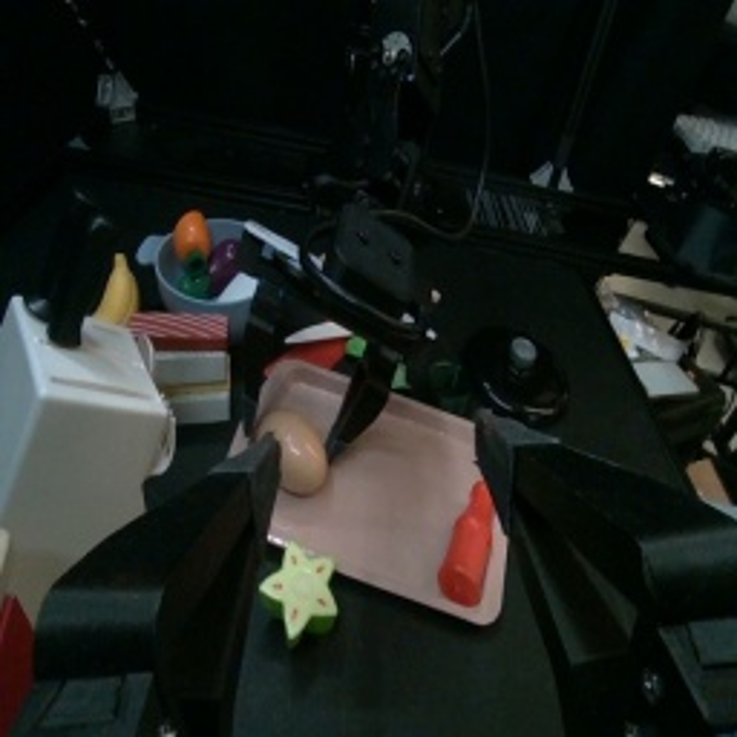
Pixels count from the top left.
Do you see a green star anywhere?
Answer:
yes
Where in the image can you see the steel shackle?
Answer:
No steel shackle in view, so I can't say.
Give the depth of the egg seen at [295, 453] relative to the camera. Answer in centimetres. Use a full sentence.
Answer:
The depth at the egg seen at [295, 453] is 33.4 cm.
